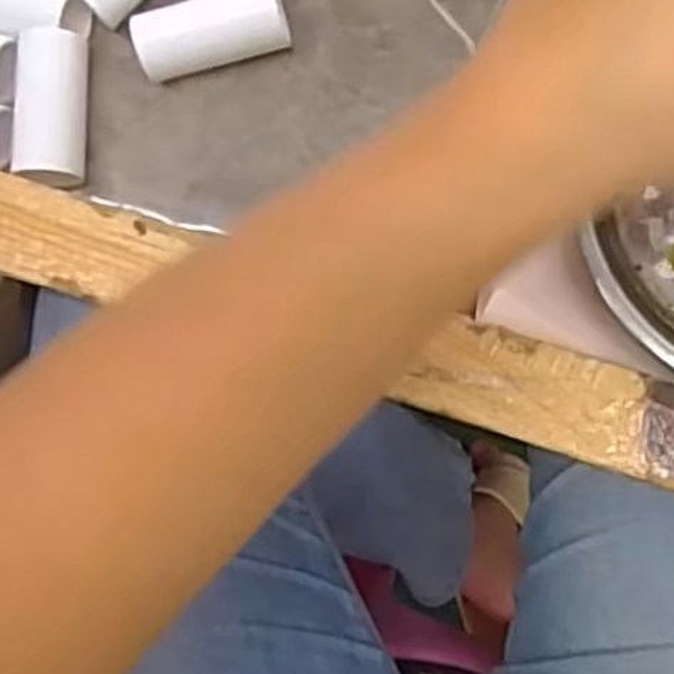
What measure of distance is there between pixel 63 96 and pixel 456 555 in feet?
1.553

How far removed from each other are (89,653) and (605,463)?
0.141 m

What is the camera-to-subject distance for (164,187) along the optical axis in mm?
302

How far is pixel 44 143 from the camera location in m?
0.297

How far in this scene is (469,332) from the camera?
10.39 inches

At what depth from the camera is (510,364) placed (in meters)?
0.262

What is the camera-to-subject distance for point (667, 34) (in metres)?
0.160

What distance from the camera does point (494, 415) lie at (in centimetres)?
26.2

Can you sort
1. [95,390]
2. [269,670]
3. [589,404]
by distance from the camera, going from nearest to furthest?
[95,390]
[589,404]
[269,670]

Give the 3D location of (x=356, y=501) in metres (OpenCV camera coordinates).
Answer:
(0.014, 0.109, 0.626)

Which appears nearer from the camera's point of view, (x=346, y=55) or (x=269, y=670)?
(x=346, y=55)

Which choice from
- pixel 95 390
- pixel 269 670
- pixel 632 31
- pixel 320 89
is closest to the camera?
pixel 632 31

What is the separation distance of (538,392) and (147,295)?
11.3cm

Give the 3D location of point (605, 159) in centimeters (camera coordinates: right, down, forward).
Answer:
(5.0, -3.3, 16.9)

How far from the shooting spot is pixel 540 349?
10.31 inches

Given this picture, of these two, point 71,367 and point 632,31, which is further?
point 71,367

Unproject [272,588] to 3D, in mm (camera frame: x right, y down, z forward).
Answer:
(-28, 114, 435)

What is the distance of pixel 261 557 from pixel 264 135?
21.9 cm

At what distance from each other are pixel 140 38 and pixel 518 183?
0.163m

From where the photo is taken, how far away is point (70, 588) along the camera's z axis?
21.9 cm

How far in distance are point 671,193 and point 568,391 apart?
73 millimetres

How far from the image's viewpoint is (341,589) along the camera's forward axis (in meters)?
0.464

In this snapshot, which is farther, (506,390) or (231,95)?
(231,95)
